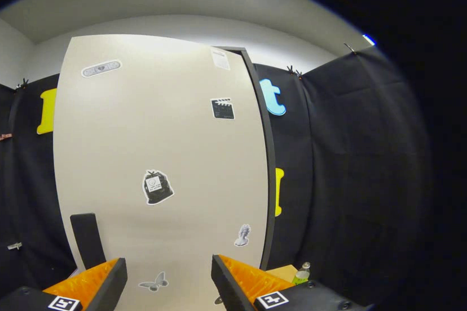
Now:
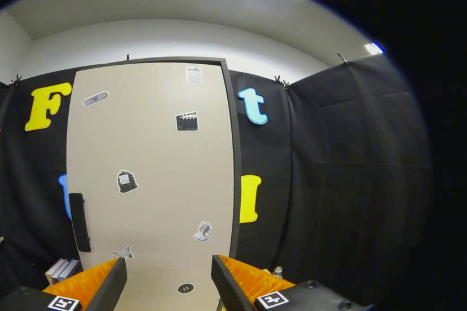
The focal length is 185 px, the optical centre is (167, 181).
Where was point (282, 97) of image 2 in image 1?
[297, 87]
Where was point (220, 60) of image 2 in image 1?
[240, 49]
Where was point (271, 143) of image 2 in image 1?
[290, 134]
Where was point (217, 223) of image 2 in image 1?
[252, 222]
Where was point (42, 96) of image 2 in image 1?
[51, 97]
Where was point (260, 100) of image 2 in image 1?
[276, 90]
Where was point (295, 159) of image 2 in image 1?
[316, 151]
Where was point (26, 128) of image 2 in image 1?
[38, 131]
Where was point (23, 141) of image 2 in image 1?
[36, 144]
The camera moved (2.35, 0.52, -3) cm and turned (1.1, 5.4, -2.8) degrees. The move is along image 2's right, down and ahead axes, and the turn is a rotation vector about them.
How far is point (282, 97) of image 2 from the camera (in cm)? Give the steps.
In image 1: (297, 87)
Lens distortion: too large to triangulate
Depth ≈ 95.5 cm
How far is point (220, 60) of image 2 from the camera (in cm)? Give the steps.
In image 1: (240, 49)
Lens distortion: too large to triangulate
Depth ≈ 35.7 cm
